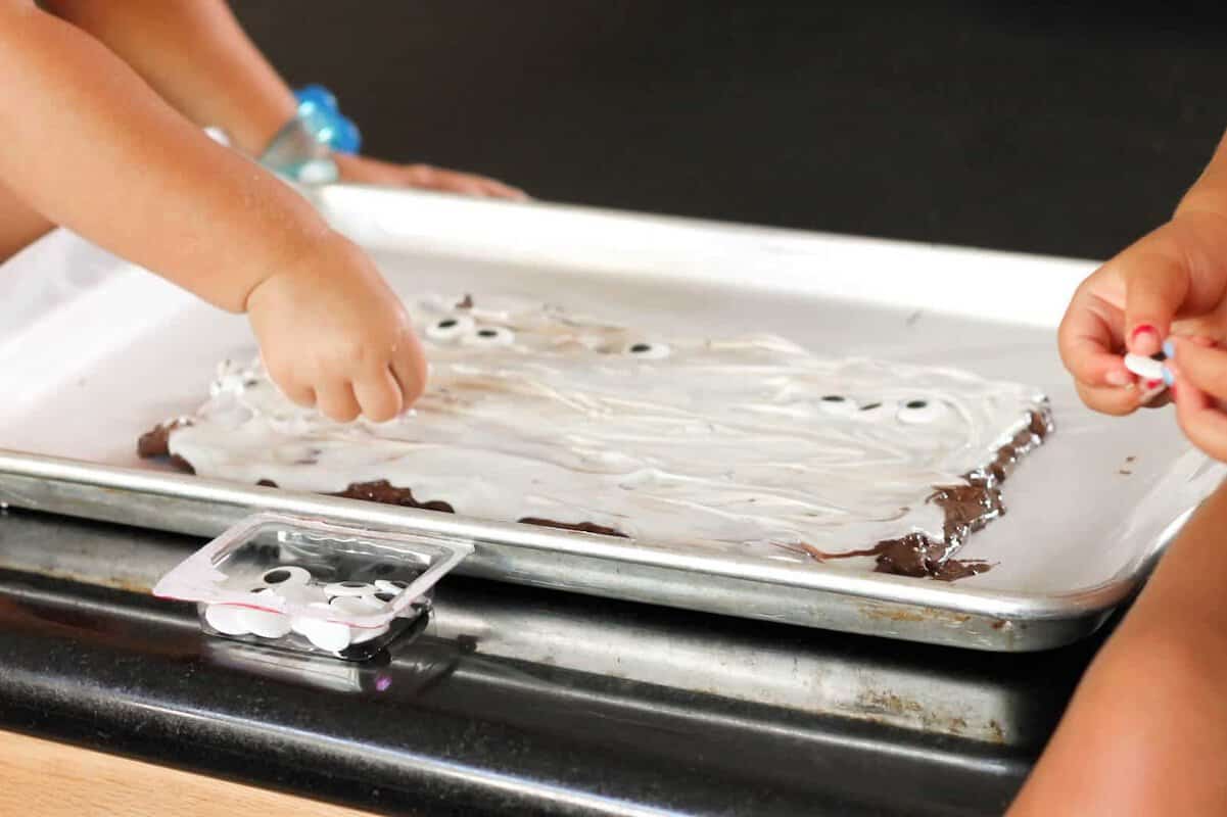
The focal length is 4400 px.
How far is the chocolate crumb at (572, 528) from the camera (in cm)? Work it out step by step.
Edge pixels: (518, 521), (626, 534)
True size ≈ 4.3 cm
Apparent size = √((626 − 518)² + (534 − 521)²) = 109 px
Depth = focal length × true size / apparent size = 4400 × 4.3 / 109 = 173.6 cm
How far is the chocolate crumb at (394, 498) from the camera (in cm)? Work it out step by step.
Edge pixels: (334, 493), (453, 511)
True size ≈ 4.9 cm
Apparent size = √((453 − 334)² + (511 − 493)²) = 120 px
Depth = focal length × true size / apparent size = 4400 × 4.9 / 120 = 179.7 cm
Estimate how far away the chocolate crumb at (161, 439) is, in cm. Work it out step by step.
Edge pixels: (138, 454), (185, 422)
True size ≈ 2.4 cm
Apparent size = √((185 − 138)² + (454 − 422)²) = 57 px
Depth = focal length × true size / apparent size = 4400 × 2.4 / 57 = 185.3 cm
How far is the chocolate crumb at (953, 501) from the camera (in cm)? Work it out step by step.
Edge pixels: (808, 556), (1051, 416)
True size ≈ 11.2 cm
Apparent size = √((1051 − 808)² + (556 − 416)²) = 280 px
Depth = focal length × true size / apparent size = 4400 × 11.2 / 280 = 176.0 cm
